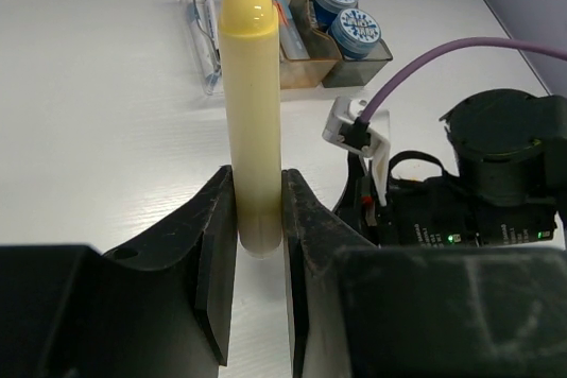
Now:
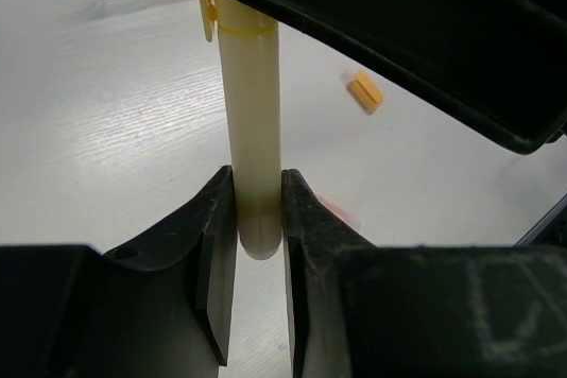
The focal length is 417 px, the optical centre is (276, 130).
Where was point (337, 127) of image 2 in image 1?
hidden
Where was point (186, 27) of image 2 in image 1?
hidden
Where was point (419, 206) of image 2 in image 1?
hidden
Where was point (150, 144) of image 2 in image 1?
hidden
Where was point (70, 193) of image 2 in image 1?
hidden
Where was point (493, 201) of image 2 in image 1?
hidden
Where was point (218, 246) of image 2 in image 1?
on the gripper
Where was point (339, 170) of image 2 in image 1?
hidden
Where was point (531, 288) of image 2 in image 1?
on the gripper
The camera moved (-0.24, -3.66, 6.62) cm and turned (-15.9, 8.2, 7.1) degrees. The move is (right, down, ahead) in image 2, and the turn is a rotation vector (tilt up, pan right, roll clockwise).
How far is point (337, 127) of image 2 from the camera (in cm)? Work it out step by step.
Match in image 1: hidden, so can't triangulate
Estimated depth ~ 44.1 cm
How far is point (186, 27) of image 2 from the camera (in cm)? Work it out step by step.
Match in image 1: hidden, so can't triangulate
Estimated depth ~ 40.3 cm
